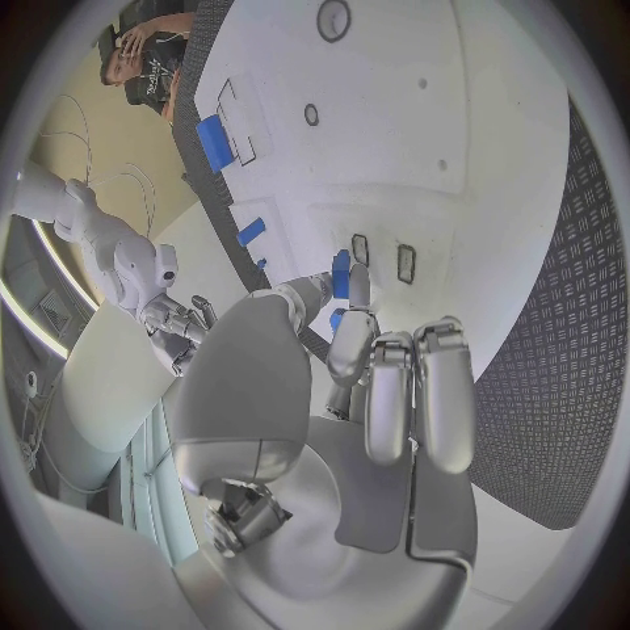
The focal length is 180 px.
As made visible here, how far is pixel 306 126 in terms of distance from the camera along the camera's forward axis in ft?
0.309

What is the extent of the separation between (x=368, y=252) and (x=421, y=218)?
47mm

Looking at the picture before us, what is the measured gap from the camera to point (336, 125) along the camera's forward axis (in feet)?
0.262

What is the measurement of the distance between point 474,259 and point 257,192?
22.8cm

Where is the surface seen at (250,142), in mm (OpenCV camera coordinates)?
(-59, -123, 121)

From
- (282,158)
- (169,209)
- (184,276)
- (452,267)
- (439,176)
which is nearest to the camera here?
(439,176)

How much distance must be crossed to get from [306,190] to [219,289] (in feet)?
5.171

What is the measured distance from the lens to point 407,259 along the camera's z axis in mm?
102

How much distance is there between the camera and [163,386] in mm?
1227

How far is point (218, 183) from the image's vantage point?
0.284 meters

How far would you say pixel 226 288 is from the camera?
1.495 m

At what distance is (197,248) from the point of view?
1207 mm

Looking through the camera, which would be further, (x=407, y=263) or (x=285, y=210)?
(x=285, y=210)

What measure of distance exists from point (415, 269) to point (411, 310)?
0.106ft

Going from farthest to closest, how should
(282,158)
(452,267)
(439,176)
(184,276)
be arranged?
(184,276) > (282,158) > (452,267) > (439,176)

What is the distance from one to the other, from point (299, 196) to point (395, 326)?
0.128m

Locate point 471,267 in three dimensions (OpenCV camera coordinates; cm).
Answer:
(8.6, -2.3, 7.5)

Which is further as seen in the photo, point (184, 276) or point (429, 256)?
point (184, 276)

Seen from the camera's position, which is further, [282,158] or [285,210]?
[285,210]

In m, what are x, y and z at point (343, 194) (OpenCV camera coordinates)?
(0.018, -0.069, 0.114)

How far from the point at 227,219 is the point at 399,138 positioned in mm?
417

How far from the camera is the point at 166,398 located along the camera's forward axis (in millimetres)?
1224

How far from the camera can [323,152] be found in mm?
99
